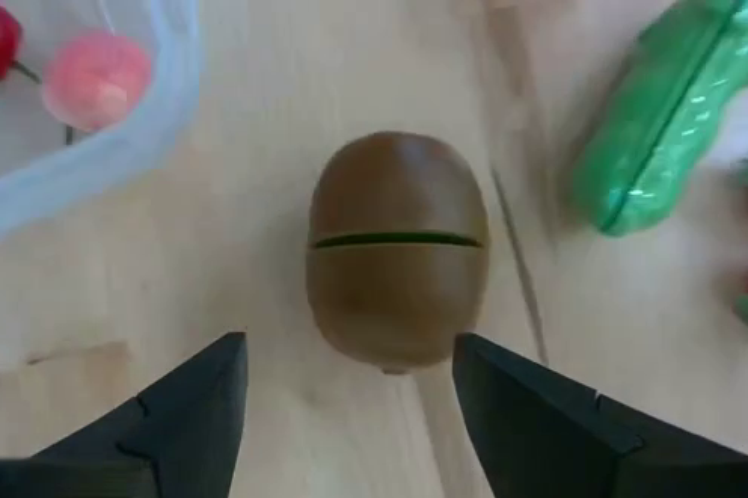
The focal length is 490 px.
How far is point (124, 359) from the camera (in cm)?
16.2
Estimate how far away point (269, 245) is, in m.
0.166
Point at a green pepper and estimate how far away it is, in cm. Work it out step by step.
Position in the image: (697, 61)
Endpoints: (625, 78), (713, 136)
Apparent size = sqrt((713 - 625)^2 + (136 - 78)^2) = 105 px
Physical size ≈ 3.1 cm
Depth = focal length * physical size / apparent size = 490 * 3.1 / 105 = 14.5 cm
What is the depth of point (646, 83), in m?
0.148
